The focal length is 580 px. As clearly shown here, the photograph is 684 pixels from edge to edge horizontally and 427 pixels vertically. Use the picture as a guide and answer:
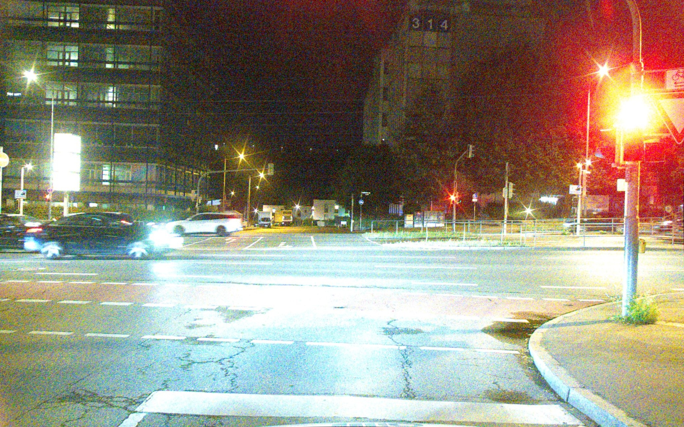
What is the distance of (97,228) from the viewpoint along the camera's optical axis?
18418 mm

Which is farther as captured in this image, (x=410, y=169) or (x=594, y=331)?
(x=410, y=169)

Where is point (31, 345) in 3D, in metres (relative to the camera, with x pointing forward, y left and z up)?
(6.37, 3.50, -1.43)

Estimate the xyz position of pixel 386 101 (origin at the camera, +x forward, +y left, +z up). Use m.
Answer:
(76.59, -5.23, 13.81)

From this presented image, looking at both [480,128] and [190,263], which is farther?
[480,128]

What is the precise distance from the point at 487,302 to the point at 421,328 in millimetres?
2802

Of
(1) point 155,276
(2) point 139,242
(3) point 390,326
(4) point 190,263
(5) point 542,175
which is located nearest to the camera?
(3) point 390,326

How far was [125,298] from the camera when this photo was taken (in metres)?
10.1

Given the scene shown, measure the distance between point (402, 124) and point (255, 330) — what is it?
188 ft

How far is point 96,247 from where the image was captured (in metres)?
18.3

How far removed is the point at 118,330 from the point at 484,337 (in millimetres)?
4748

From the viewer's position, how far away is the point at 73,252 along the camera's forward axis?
18.3m

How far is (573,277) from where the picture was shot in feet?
49.3

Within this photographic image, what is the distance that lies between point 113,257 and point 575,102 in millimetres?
43179

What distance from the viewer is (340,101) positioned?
27.5 metres

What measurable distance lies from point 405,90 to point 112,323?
5816 cm

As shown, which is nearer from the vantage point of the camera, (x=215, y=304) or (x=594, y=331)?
(x=594, y=331)

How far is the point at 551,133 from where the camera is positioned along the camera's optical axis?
5042cm

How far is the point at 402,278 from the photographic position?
553 inches

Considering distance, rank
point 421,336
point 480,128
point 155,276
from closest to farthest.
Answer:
point 421,336
point 155,276
point 480,128

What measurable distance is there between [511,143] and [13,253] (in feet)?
136

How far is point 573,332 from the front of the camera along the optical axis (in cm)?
780

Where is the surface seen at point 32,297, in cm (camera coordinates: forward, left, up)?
(994, 544, -144)
